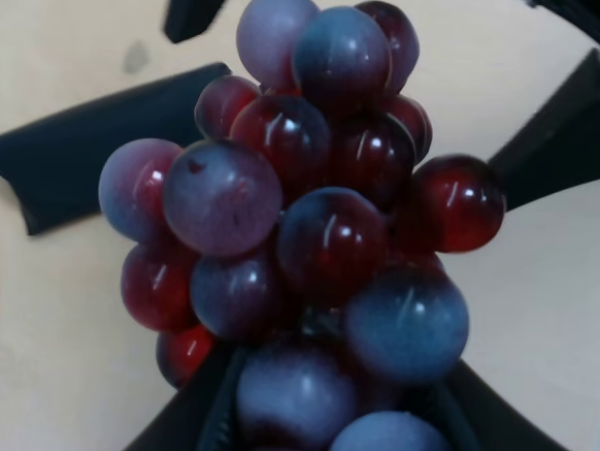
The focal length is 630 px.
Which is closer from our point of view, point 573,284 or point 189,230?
point 189,230

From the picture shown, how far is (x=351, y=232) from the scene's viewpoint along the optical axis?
0.089m

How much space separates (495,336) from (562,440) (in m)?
0.072

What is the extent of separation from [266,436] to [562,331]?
346 mm

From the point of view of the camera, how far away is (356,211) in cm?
9.2

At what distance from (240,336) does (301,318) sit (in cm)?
1.0

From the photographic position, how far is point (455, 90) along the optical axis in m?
0.411

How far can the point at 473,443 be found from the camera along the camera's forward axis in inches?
3.05

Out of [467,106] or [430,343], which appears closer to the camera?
[430,343]

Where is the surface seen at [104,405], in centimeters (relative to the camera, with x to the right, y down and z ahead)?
(-13.2, 12.2, 43.0)

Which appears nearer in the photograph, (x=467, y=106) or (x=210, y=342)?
(x=210, y=342)

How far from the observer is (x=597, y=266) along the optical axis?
0.388 meters

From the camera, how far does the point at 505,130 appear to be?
40.3 cm

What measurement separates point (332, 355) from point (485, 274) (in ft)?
1.073

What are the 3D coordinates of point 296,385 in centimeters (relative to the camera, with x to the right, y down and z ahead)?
(0.0, 2.2, 8.7)

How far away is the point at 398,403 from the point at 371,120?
4.6cm

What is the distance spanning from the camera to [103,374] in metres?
0.432

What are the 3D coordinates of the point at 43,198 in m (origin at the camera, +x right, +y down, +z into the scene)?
(-0.173, -0.018, 0.431)

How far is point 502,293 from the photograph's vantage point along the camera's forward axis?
39.6cm

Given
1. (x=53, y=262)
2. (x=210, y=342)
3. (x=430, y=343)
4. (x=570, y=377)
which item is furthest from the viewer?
(x=53, y=262)

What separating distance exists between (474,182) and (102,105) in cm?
35.7

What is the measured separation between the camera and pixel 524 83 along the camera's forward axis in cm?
40.4

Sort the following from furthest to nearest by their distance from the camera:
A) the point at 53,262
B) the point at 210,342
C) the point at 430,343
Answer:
the point at 53,262
the point at 210,342
the point at 430,343
